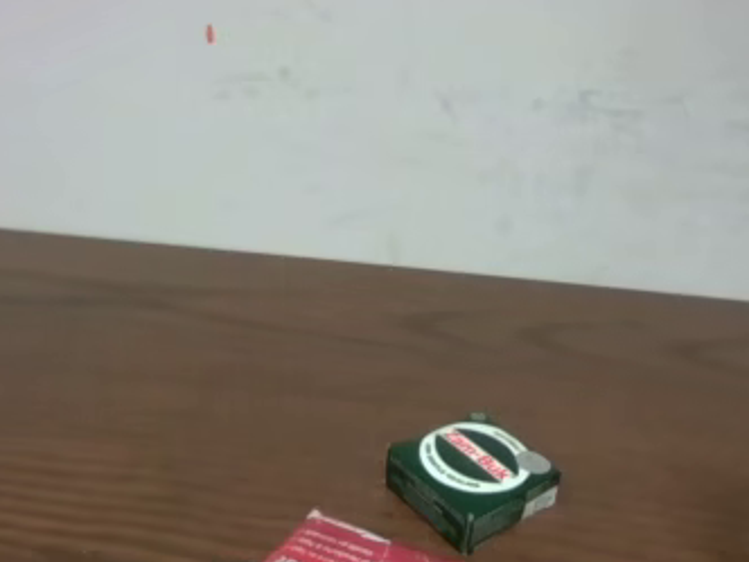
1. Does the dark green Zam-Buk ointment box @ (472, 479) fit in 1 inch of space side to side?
no
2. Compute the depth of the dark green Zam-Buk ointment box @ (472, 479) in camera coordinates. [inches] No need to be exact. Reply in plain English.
The depth is 14 inches.
